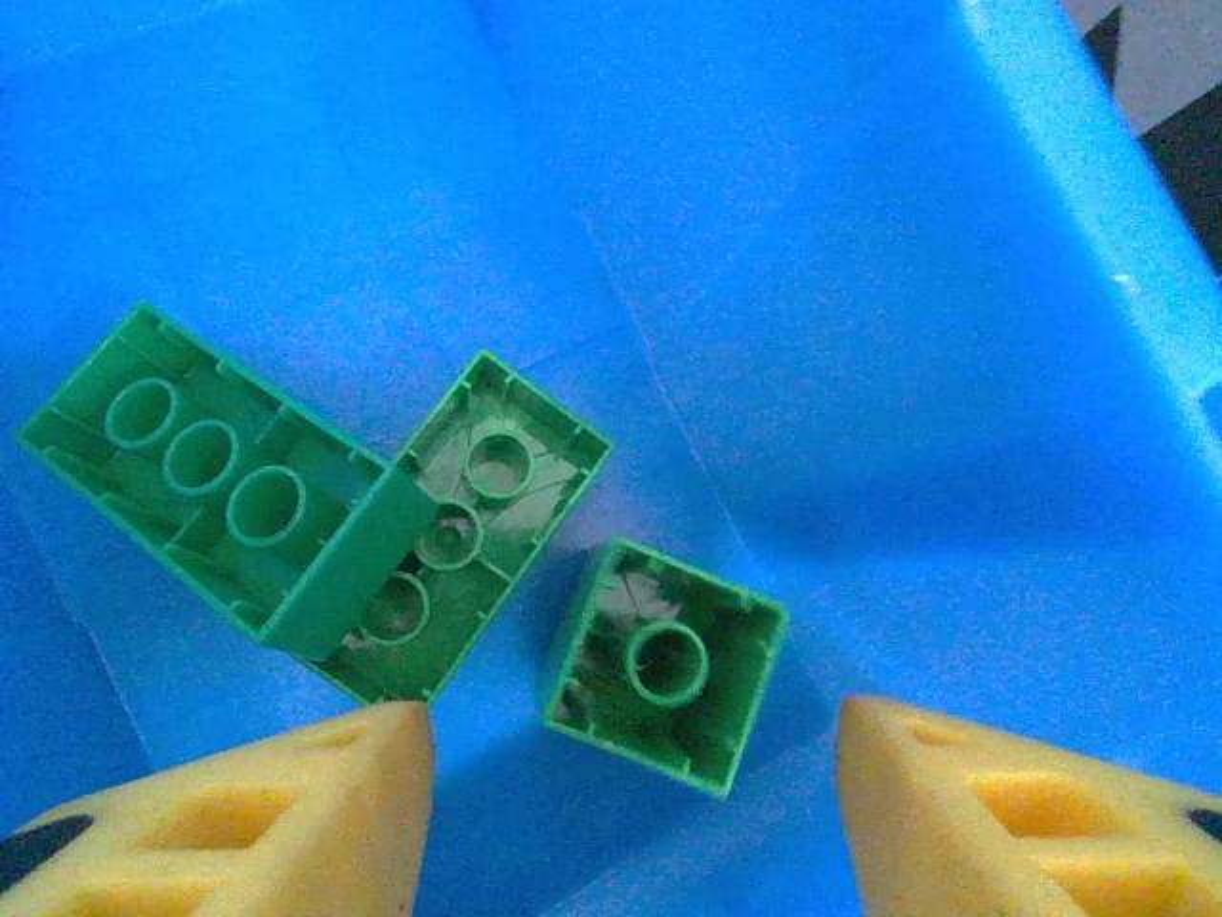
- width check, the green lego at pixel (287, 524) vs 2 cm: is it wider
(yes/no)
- yes
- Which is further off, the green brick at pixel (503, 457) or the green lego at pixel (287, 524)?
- the green brick
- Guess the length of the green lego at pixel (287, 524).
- It measures roughly 6.5 cm.
